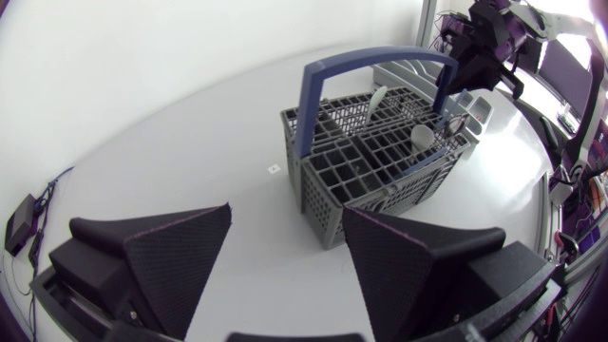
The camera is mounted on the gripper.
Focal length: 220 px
[request] In this picture, how far from the camera is pixel 223,103?
(1) 50.4 centimetres (2) 81.8 centimetres
[reply] (1)
[request] Depth to pixel 245,155, please.
(1) 22.2 centimetres (2) 38.0 centimetres (3) 65.2 centimetres (4) 12.9 centimetres
[reply] (2)
[request] How far away does pixel 244,325 sit from the point where this was shot?
(1) 10.3 centimetres (2) 19.0 centimetres (3) 35.0 centimetres
[reply] (2)
